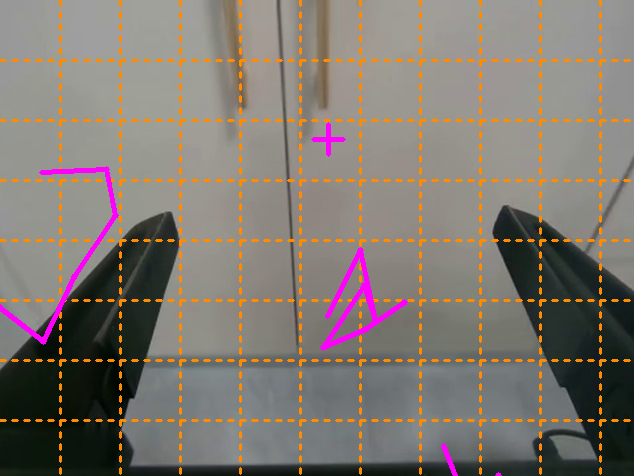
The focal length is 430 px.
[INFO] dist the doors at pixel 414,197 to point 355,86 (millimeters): 145
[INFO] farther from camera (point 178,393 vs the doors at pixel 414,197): point 178,393
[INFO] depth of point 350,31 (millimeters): 362
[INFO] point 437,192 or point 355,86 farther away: point 437,192
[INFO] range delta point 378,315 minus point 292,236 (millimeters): 103
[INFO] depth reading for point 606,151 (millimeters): 453
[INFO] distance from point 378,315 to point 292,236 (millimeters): 190
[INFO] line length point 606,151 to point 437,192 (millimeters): 177
